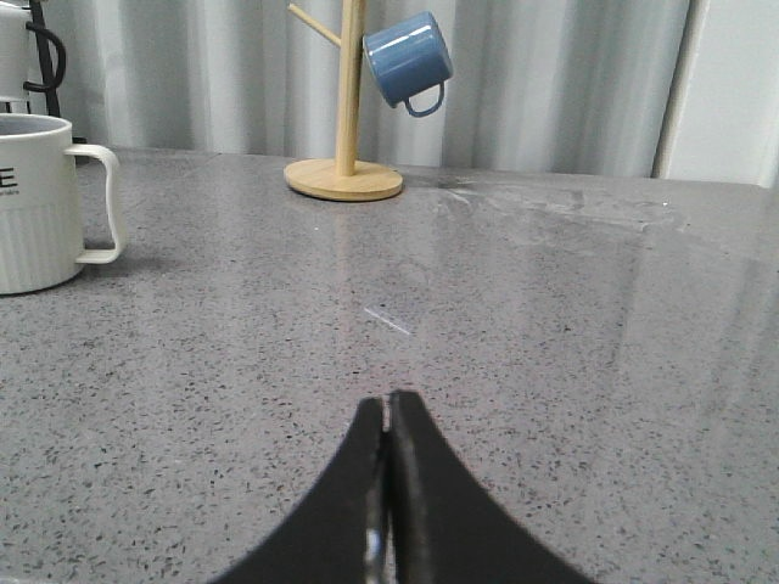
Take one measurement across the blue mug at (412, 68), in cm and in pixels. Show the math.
Real size ≈ 7.0 cm
Endpoints: (378, 83), (448, 54)
Size in the image = √((448 − 378)² + (83 − 54)²) = 76 px
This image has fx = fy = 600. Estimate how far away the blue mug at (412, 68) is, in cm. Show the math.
Depth = focal length × real size / size in the image = 600 × 7.0 / 76 = 55.3 cm
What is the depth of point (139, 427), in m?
0.259
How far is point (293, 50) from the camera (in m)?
0.750
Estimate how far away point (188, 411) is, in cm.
27.1
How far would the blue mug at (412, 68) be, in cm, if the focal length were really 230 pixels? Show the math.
Depth = focal length × real size / size in the image = 230 × 7.0 / 76 = 21.2 cm
